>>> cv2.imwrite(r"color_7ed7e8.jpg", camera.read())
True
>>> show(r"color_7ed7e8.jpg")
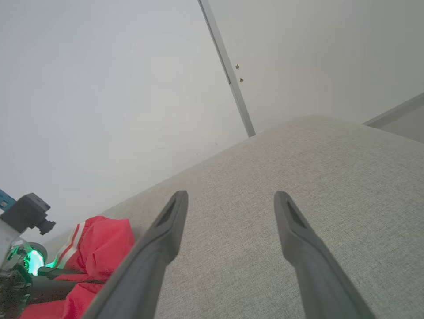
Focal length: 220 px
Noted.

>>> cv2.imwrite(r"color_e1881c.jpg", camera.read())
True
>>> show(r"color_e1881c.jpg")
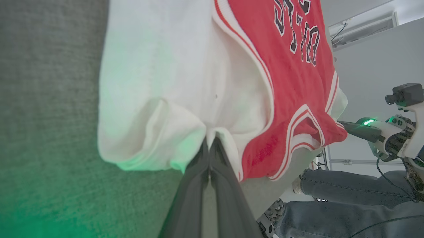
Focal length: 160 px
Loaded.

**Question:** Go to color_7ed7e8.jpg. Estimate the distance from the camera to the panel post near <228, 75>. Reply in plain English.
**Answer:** Judging by eye, the panel post near <228, 75> is 590 millimeters from the camera.

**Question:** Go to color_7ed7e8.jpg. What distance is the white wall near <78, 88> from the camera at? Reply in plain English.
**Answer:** Seen from the camera, the white wall near <78, 88> lies at a depth of 505 millimeters.

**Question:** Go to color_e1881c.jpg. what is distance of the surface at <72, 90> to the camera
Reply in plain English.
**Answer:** From the lens, the surface at <72, 90> is about 63 millimeters away.

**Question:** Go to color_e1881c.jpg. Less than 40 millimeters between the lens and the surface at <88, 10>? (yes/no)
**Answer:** no

